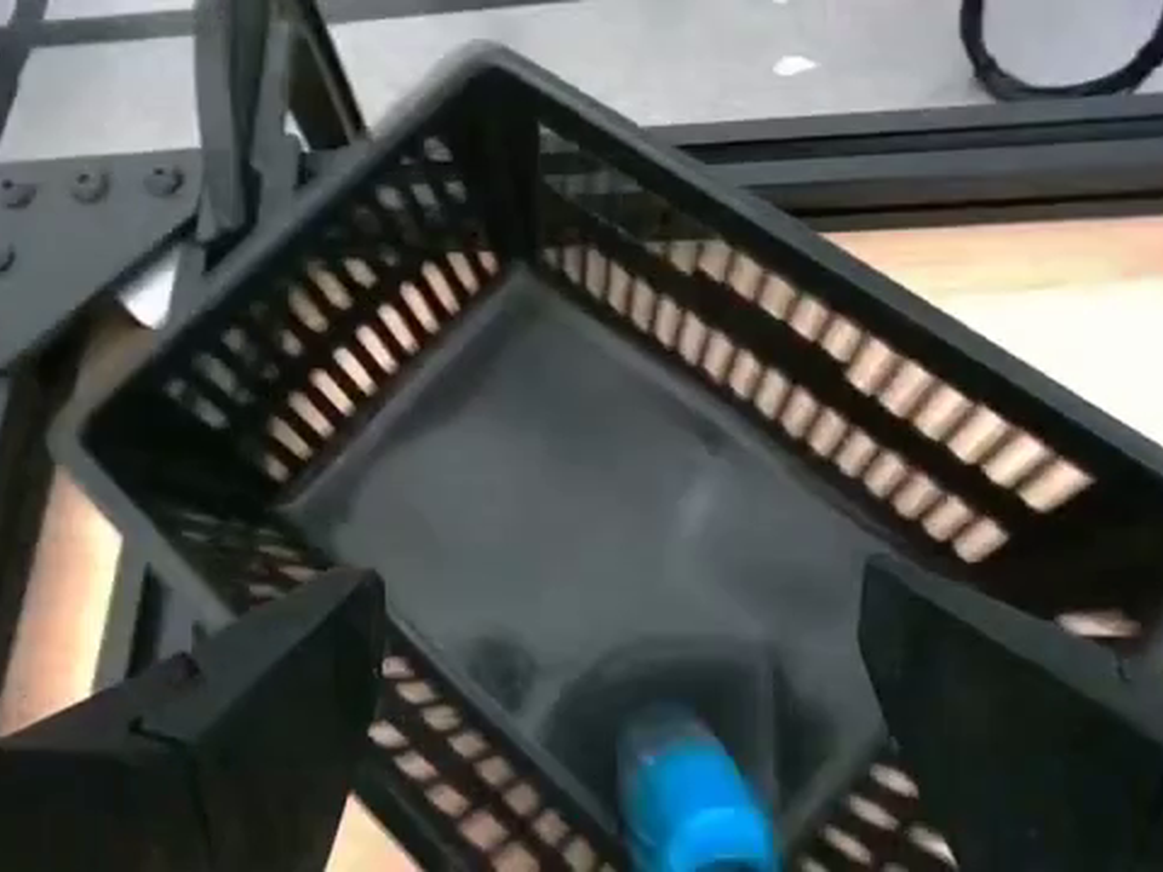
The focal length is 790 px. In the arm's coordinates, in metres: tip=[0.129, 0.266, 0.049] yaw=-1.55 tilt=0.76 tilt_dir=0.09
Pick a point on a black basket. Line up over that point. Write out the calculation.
Black basket: at (565, 415)
Where the gripper would land: (614, 644)
Offset right in the picture ≈ -0.010 m
Offset up in the picture ≈ 0.051 m
Picture right, in the arm's axes = (cos(yaw), sin(yaw)) = (cos(-1.55), sin(-1.55)) = (0.021, -1.000)
Picture up, in the arm's axes = (-sin(yaw), cos(yaw)) = (1.000, 0.021)
Move = offset right × picture right + offset up × picture up = -0.010 × (0.021, -1.000) + 0.051 × (1.000, 0.021) = (0.051, 0.011) m
New position = tip + move = (0.129, 0.266) + (0.051, 0.011) = (0.180, 0.277) m
Distance to move = √(0.051² + 0.011²) = 0.052 m
Lined up before the move (within 0.02 m)? 0.052 ≥ 0.02, so no
